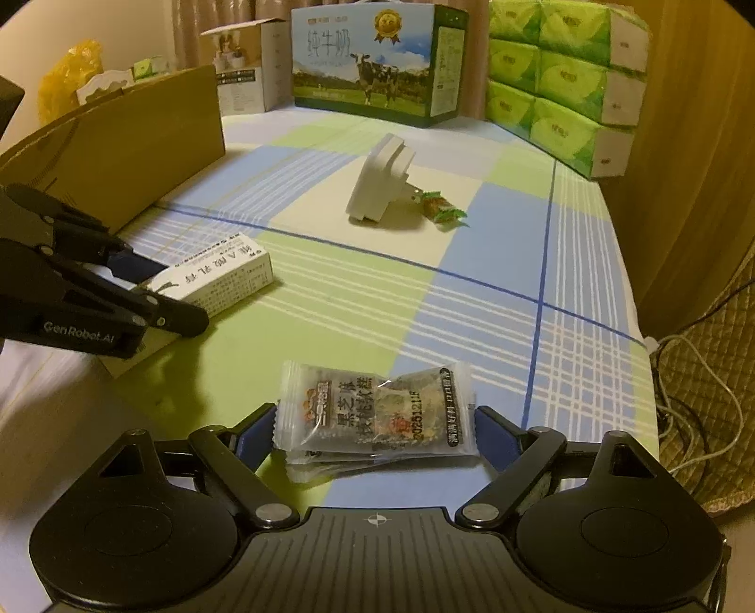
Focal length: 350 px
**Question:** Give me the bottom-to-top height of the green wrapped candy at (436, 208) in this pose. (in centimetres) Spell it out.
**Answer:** two centimetres

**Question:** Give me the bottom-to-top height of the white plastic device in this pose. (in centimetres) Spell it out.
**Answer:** six centimetres

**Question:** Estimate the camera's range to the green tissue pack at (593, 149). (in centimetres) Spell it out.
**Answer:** thirty-five centimetres

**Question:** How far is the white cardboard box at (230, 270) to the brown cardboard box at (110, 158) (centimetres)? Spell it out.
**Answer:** twenty-one centimetres

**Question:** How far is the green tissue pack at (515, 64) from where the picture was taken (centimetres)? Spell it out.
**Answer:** forty-one centimetres

